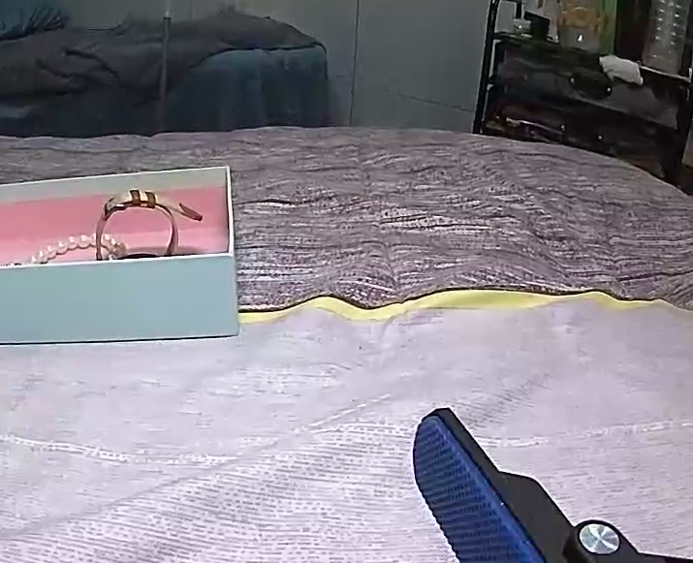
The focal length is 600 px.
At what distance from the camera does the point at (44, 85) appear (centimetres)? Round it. 110
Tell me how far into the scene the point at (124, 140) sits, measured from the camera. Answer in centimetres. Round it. 66
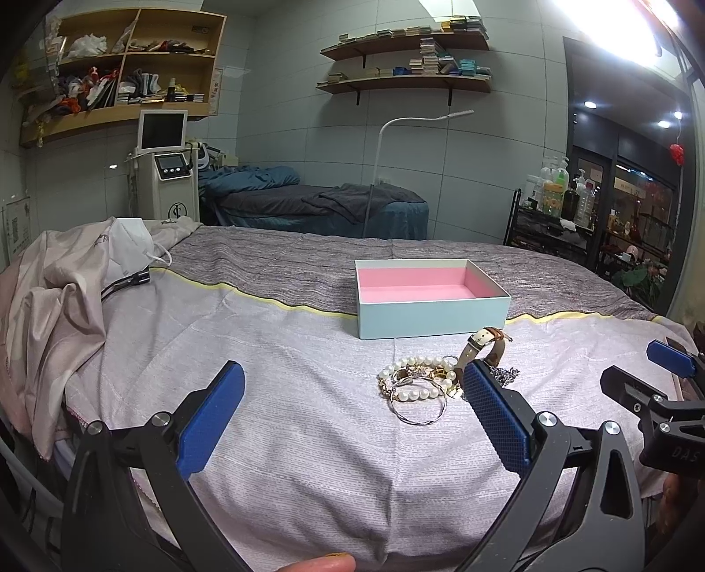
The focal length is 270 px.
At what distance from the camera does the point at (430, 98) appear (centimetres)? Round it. 136
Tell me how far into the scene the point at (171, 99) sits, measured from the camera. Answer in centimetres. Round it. 117
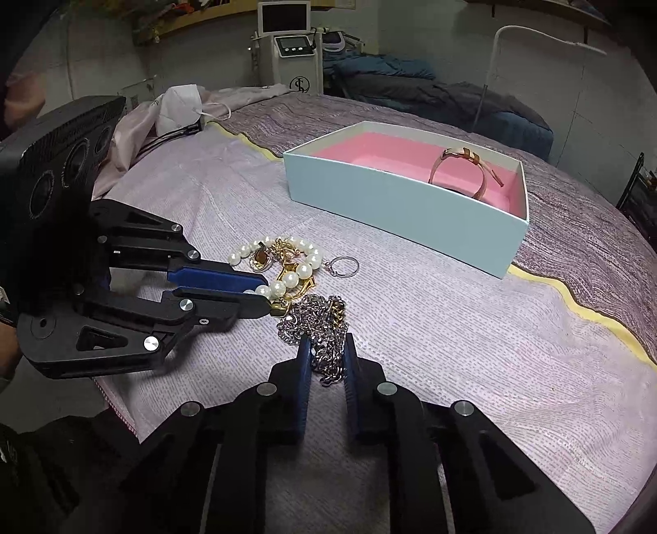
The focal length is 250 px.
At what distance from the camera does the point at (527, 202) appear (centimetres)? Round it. 13
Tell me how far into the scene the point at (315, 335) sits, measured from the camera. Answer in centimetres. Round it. 12
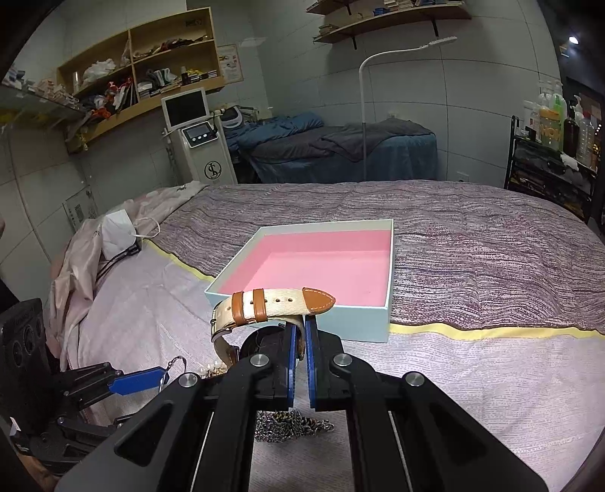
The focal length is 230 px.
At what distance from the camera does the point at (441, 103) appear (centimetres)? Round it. 96
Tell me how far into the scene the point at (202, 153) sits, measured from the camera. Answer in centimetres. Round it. 141
